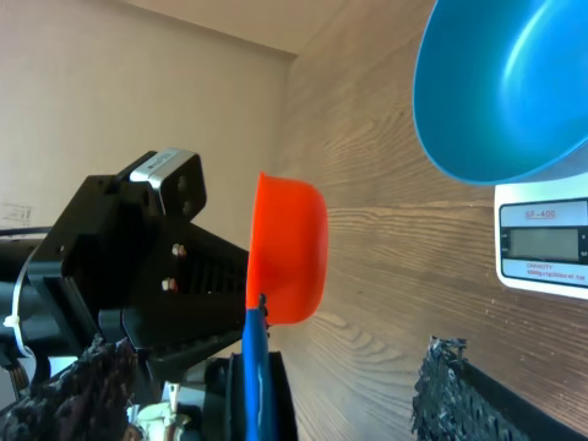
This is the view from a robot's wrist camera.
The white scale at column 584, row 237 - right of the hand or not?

yes

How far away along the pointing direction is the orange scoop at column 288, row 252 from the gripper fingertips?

About 5.2 cm.

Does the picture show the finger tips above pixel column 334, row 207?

No.

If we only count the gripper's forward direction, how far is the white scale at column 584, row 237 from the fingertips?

Roughly 14.7 cm.

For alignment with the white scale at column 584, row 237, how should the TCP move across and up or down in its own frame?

Right: 18.7 cm, down: 4.1 cm.

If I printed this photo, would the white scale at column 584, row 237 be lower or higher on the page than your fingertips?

Higher.

